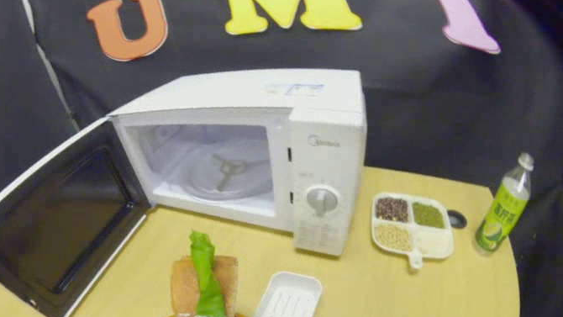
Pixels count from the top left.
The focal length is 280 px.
distance camera the spot at [227, 10]
1) 0.962 metres
2) 0.373 metres
3) 0.599 metres

3

how far away is the spot at [115, 23] from the camera in this shot
1) 0.629 metres
2) 0.329 metres
3) 0.172 metres
4) 0.090 metres

1

Next, the distance between the spot at [173, 211] and the spot at [308, 187].
1) 0.332 metres
2) 0.693 metres
3) 0.159 metres

1

What's the distance to the spot at [404, 81] from the camera position?
1) 0.066 metres
2) 0.592 metres
3) 0.285 metres
4) 0.137 metres

2

Straight-line distance, the spot at [385, 56] to the spot at [115, 23]?
1) 1.559 metres
2) 0.753 metres

2

Which is closer to the camera if you compare the spot at [385, 56] and the spot at [424, 206]?
1) the spot at [385, 56]
2) the spot at [424, 206]

2

Distance, the spot at [404, 81] to the spot at [227, 10]?
1) 0.468 metres
2) 0.153 metres
3) 0.267 metres
4) 0.818 metres

1

How far away does the spot at [308, 187] sit from the point where this was shot?
1) 0.176 metres
2) 0.344 metres

2

